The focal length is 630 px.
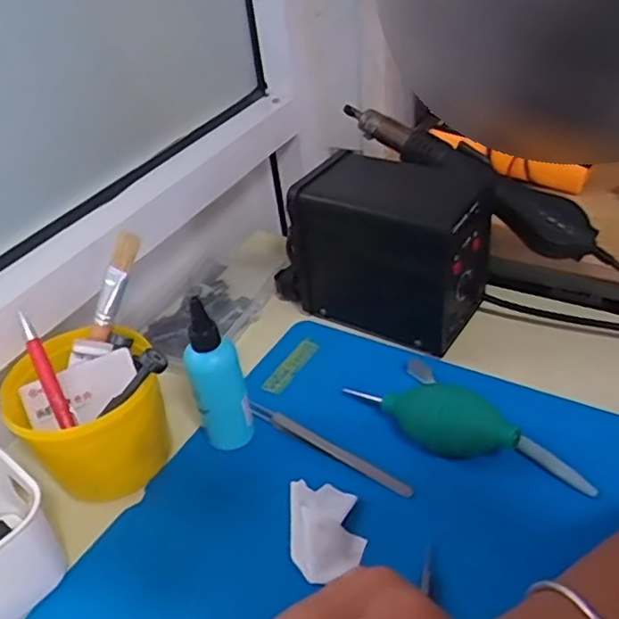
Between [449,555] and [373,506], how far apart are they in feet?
0.199

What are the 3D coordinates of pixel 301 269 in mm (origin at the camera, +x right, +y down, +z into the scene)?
(-7, -37, 597)

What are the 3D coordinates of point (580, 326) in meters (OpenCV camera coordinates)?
(0.243, 0.016, 0.567)

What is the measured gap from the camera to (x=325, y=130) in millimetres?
789

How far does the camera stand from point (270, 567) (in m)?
0.436

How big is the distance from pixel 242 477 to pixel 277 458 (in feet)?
0.101

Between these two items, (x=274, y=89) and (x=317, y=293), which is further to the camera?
(x=274, y=89)

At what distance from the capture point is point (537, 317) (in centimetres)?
57.6

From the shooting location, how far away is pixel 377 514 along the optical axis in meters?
0.440

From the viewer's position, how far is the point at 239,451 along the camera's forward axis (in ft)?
1.652

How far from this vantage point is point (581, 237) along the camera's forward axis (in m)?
0.548

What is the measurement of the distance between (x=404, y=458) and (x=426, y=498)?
0.127 feet

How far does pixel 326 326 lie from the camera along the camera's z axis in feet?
1.995

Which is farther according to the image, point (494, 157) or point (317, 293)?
point (494, 157)

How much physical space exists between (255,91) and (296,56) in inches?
2.55

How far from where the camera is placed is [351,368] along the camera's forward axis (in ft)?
1.830

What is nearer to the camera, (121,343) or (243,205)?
(121,343)

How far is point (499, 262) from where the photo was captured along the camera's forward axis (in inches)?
24.50

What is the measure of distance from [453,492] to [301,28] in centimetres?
52.0

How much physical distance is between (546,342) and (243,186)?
39.3 cm

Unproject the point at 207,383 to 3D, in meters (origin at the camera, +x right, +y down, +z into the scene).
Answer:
(-0.075, 0.055, 0.467)

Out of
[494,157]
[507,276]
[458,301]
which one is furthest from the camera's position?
[494,157]

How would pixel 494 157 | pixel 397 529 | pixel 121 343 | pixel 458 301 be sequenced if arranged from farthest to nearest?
pixel 494 157 → pixel 458 301 → pixel 121 343 → pixel 397 529
